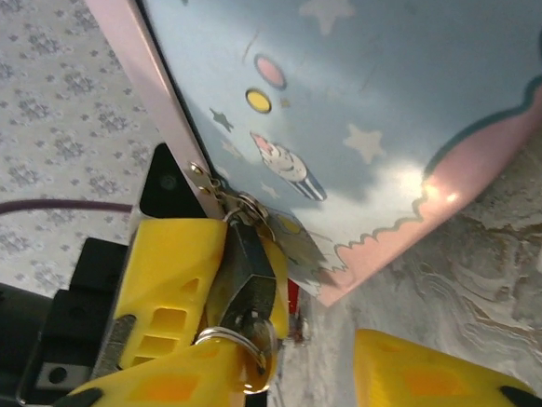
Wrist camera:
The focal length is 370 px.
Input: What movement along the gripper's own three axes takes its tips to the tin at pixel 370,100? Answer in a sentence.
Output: The move is 9 mm to the right, 64 mm up and 18 mm back.
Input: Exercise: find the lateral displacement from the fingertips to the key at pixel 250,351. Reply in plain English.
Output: Roughly 13 mm to the left for the key at pixel 250,351.
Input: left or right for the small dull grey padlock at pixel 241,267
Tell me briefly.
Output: Left, judging by the image.
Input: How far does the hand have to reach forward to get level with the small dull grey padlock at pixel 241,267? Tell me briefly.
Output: 12 mm more.
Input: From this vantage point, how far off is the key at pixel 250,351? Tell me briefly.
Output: Looks like 93 mm.
